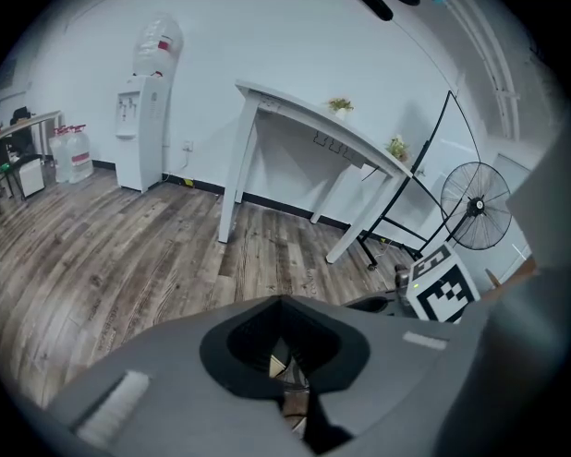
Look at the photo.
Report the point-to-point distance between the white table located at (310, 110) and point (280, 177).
The distance is about 30 inches.
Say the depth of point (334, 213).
Its depth is about 57 inches.
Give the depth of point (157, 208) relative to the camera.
I'd estimate 30 inches.
